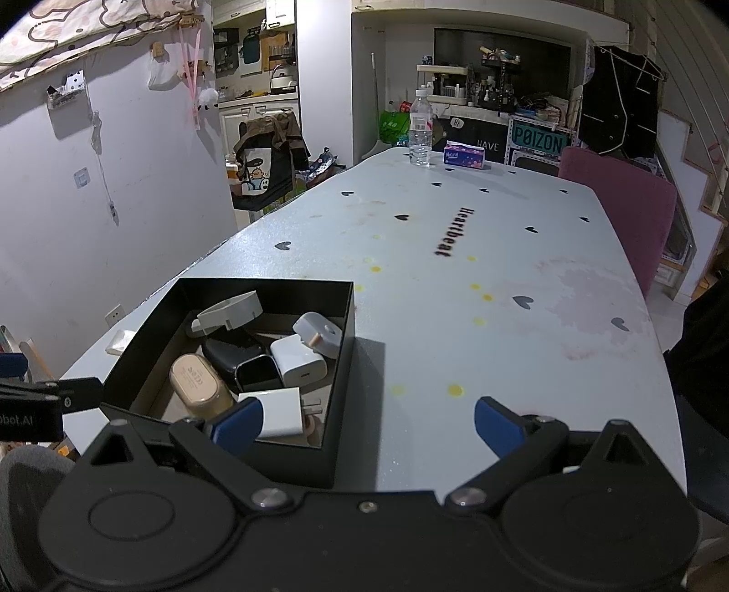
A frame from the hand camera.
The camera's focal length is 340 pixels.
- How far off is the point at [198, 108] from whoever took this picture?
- 101cm
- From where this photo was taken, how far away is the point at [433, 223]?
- 59cm
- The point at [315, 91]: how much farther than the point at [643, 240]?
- 56cm
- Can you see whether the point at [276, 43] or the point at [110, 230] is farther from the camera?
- the point at [276, 43]
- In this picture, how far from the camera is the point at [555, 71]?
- 153cm
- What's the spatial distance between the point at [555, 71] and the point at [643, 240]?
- 123cm
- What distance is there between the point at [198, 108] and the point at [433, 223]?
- 110cm
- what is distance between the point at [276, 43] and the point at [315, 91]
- 77cm
